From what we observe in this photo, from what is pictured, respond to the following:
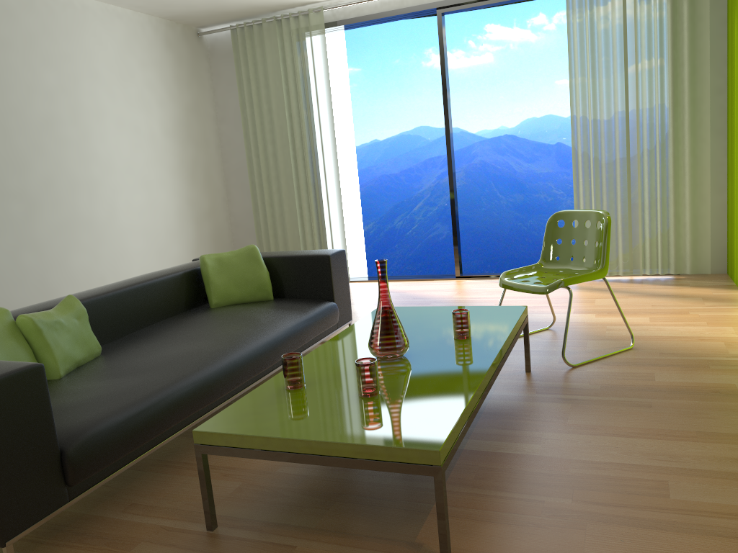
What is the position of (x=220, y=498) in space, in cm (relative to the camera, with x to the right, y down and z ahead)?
(-53, 79, 228)

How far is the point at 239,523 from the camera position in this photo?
6.88 ft

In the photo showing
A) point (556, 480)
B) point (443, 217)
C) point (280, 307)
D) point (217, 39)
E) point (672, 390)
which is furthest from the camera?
point (443, 217)

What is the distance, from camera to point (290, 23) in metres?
5.96

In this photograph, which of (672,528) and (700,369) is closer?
(672,528)

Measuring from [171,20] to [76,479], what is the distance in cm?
507

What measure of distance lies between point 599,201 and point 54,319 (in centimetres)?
424

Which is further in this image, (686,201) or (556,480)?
(686,201)

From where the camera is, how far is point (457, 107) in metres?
11.7

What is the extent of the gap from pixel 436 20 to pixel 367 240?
13.6 ft

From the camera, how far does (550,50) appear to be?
11.1 meters

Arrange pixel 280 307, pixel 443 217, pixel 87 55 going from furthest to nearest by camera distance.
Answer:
pixel 443 217 > pixel 87 55 > pixel 280 307

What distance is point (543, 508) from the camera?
2.02 metres

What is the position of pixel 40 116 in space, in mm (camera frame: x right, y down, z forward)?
(-2378, -1161, 4629)

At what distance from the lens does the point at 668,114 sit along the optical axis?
5005mm

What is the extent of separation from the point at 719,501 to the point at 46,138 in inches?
185

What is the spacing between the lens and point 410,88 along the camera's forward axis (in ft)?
38.5

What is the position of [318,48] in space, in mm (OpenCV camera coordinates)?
(-465, -2117, 5932)

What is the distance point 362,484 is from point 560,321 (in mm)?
2345

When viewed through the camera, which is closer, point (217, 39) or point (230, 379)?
point (230, 379)

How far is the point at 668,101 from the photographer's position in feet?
16.4

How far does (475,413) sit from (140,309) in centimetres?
206

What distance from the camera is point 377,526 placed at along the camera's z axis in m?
2.00
